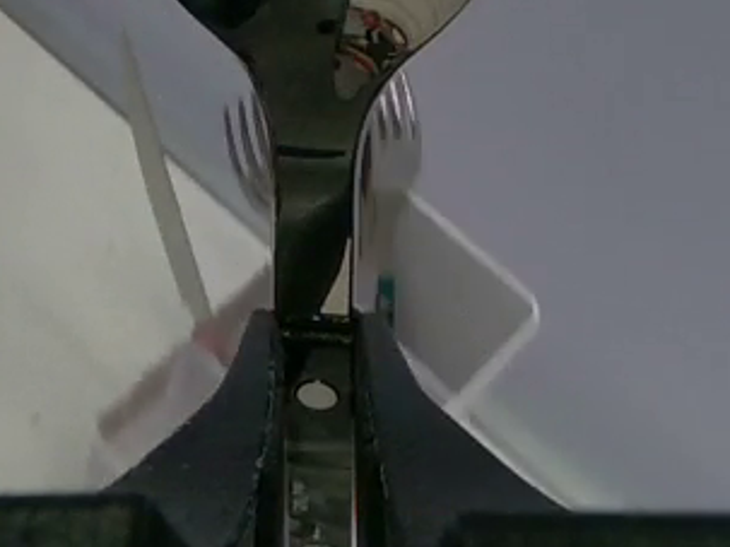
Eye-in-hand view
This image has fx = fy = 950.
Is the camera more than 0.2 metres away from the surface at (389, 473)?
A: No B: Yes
A
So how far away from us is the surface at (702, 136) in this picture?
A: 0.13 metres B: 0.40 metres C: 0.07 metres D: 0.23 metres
B
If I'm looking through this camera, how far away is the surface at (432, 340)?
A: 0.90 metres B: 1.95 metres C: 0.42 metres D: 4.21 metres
C
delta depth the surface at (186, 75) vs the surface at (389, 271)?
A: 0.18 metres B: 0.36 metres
A
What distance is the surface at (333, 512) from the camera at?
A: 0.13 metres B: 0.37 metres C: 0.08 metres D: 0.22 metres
A
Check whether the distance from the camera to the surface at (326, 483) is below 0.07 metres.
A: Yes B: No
B
